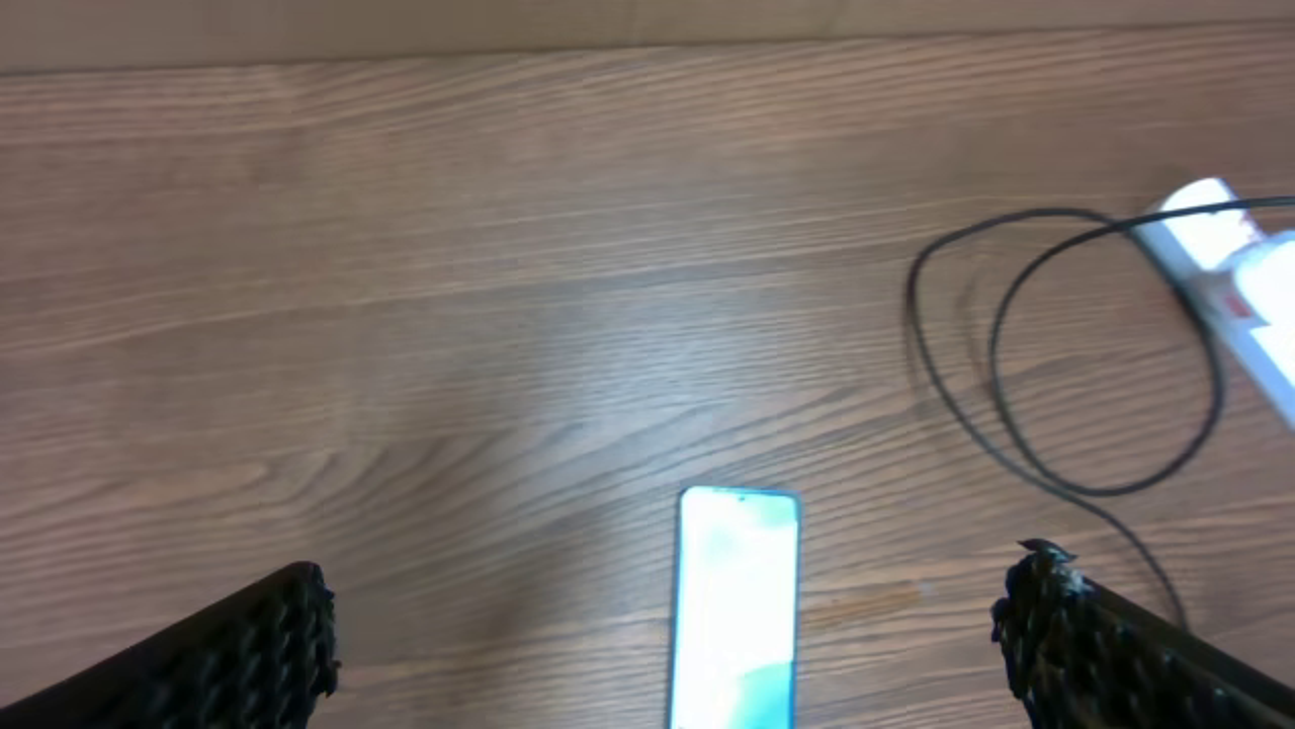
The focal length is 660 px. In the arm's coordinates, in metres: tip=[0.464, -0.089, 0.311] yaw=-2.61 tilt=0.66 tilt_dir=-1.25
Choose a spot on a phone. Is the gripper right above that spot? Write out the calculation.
Phone: at (739, 523)
Going straight down, the gripper lands at: (566, 513)
Offset right in the image ≈ 0.107 m
Offset up in the image ≈ -0.005 m
Image right, in the arm's axes = (cos(yaw), sin(yaw)) = (cos(-2.61), sin(-2.61)) = (-0.862, -0.507)
Image up, in the arm's axes = (-sin(yaw), cos(yaw)) = (0.507, -0.862)
Move = offset right × image right + offset up × image up = 0.107 × (-0.862, -0.507) + (-0.005) × (0.507, -0.862) = (-0.095, -0.050) m
Target = tip + move = (0.464, -0.089) + (-0.095, -0.050) = (0.369, -0.139) m
Distance to move = √((-0.095)² + (-0.050)²) = 0.107 m
Lined up (within 0.02 m)? 0.107 ≥ 0.02, so no
